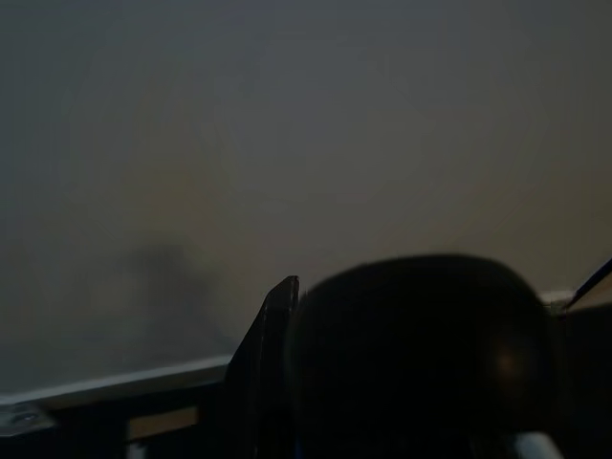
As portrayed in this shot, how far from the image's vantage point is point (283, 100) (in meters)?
0.311

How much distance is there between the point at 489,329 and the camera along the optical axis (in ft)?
0.242

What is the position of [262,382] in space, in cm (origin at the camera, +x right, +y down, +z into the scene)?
(-1.0, 3.2, 8.2)

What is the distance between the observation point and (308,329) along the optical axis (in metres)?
0.082

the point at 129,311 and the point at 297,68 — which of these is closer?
the point at 297,68

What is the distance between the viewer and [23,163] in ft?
1.034

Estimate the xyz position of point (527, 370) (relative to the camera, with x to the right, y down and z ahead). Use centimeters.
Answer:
(4.1, 2.6, 7.2)

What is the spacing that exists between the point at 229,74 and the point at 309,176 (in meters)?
0.125

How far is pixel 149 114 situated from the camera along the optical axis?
30.1cm

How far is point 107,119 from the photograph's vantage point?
29.7cm

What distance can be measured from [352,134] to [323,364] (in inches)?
11.73

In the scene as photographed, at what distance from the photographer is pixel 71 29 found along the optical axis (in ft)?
0.808

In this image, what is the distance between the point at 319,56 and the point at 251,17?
0.184 ft

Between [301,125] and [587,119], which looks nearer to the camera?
[301,125]

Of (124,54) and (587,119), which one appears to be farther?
(587,119)

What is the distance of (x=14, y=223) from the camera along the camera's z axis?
14.23 inches

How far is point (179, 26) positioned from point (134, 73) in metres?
0.049

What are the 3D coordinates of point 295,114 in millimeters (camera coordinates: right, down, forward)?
(-11, -96, 322)

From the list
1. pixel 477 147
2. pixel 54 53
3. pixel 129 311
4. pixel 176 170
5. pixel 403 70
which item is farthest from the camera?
pixel 129 311

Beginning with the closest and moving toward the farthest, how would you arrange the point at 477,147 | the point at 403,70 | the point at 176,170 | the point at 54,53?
the point at 54,53 < the point at 403,70 < the point at 176,170 < the point at 477,147

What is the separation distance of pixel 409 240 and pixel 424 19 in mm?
264

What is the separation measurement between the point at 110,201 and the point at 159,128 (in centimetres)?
9.8

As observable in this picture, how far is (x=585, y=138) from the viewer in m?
0.395
